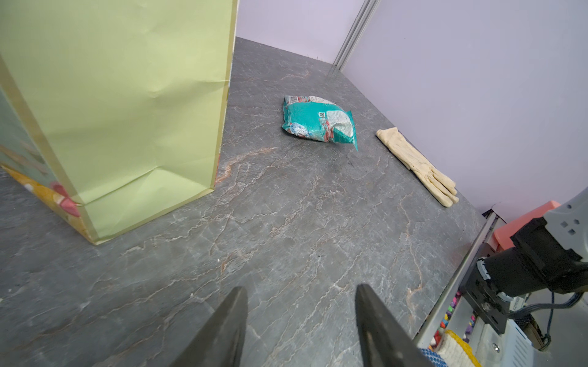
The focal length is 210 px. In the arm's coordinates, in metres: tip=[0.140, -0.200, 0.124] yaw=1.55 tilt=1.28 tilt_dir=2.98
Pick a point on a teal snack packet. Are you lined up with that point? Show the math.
Teal snack packet: pixel (318, 122)
Spot straight below the gripper: (235, 345)
Gap right in the image ≈ 0.080 m
Gap up in the image ≈ 0.316 m
Image right, in the arm's axes = (cos(yaw), sin(yaw)) = (cos(1.55), sin(1.55)) = (0.021, 1.000)
Image up, in the arm's axes = (-sin(yaw), cos(yaw)) = (-1.000, 0.021)
Move = gap right × image right + gap up × image up = 0.080 × (0.021, 1.000) + 0.316 × (-1.000, 0.021) = (-0.314, 0.087) m
Goal = tip + move = (0.140, -0.200) + (-0.314, 0.087) = (-0.174, -0.113) m
Distance to move = √((-0.314)² + 0.087²) = 0.326 m
Lined up (within 0.02 m)? 0.326 ≥ 0.02, so no
